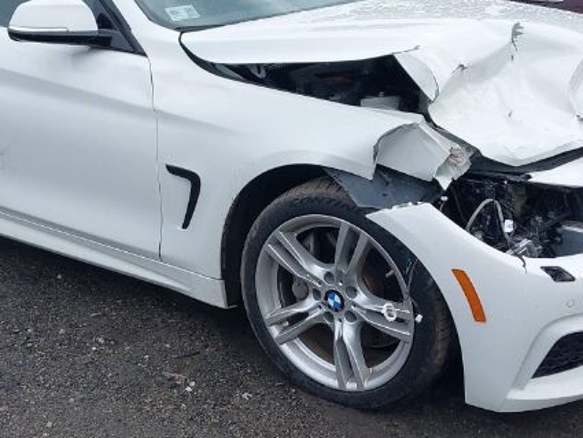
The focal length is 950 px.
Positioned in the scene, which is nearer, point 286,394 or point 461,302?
point 461,302

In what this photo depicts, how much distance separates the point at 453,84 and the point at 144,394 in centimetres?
144

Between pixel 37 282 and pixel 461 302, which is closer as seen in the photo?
pixel 461 302

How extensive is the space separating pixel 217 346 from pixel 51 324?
0.68m

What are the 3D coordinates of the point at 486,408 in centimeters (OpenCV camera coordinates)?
(57, 55, 284)

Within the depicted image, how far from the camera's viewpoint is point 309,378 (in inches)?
123

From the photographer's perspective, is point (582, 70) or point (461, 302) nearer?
point (461, 302)

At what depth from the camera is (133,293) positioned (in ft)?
12.8

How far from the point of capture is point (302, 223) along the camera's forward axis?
2962 millimetres

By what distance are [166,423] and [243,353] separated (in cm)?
50

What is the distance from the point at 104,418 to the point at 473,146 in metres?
1.45

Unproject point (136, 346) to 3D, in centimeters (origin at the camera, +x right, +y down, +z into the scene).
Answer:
(-57, 47, 350)

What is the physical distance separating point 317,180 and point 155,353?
3.19 feet

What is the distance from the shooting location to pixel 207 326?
3.65m

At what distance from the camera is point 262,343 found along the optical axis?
127 inches

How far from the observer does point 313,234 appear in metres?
3.02

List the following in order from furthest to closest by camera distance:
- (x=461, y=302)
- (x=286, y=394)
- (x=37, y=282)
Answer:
(x=37, y=282), (x=286, y=394), (x=461, y=302)

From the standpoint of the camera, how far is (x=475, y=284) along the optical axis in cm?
265

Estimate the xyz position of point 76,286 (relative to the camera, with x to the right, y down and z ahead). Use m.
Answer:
(-0.91, 0.28, 3.97)

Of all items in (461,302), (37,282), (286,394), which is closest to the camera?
(461,302)

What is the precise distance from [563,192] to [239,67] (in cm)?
112

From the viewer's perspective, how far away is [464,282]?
2.66 meters

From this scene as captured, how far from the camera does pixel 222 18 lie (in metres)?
3.44
